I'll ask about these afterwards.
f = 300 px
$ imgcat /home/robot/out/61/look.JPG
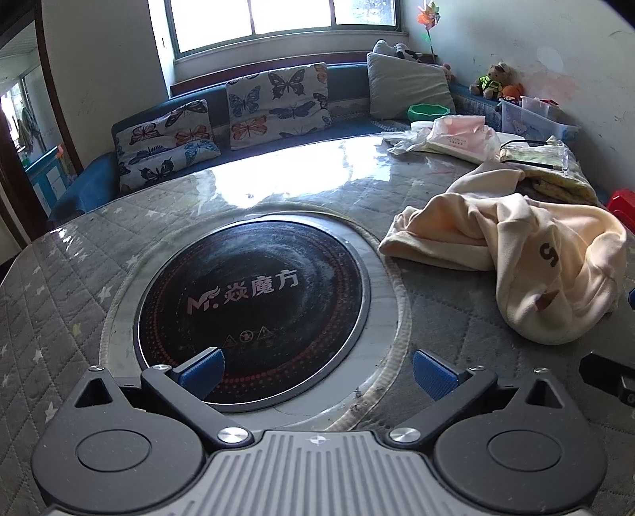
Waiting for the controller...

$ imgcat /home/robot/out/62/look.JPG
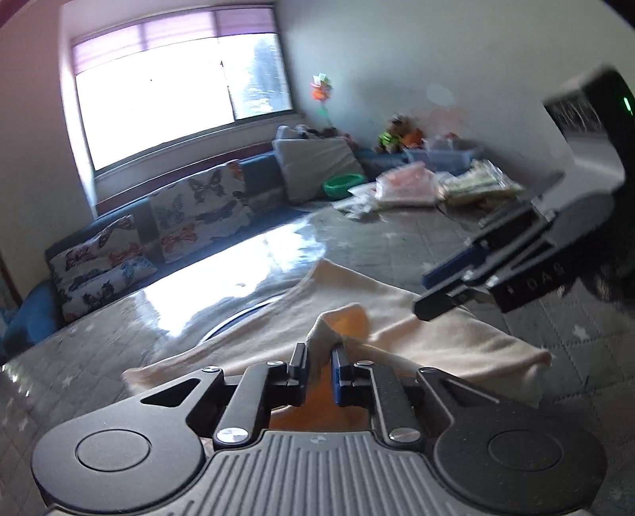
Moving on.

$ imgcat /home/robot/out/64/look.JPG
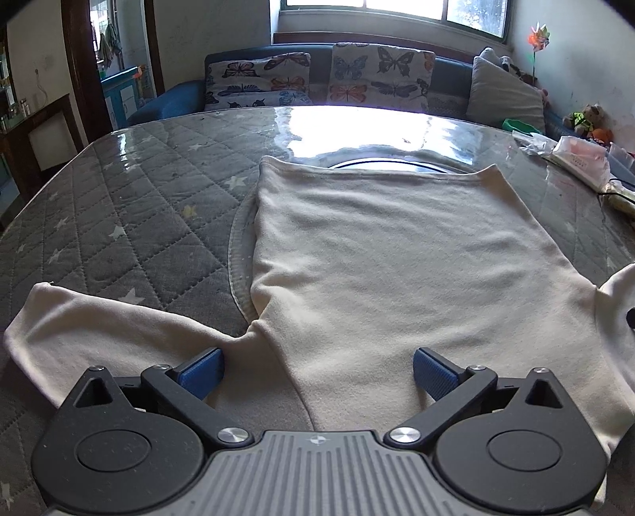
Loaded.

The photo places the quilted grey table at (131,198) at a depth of 27.1 cm.
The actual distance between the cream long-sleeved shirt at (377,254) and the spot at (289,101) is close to 148.2 cm.
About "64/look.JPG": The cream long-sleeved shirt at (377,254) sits 21.3 cm from the camera.
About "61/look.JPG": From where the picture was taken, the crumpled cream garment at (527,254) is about 20.8 cm away.
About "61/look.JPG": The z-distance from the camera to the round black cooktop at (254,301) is 26.2 cm.
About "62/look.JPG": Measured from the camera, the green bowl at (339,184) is 176.1 cm away.
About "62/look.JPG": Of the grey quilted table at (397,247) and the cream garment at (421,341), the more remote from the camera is the grey quilted table.
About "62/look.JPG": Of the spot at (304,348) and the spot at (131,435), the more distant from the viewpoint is the spot at (304,348).
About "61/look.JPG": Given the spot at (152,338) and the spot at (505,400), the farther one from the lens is the spot at (152,338).
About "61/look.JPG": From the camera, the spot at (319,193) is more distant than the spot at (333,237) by 6.5 cm.
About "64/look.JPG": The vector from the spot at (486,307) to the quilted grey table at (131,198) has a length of 35.5 cm.
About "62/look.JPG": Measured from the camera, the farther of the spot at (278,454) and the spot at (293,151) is the spot at (293,151).
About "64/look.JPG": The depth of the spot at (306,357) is 14.3 cm.
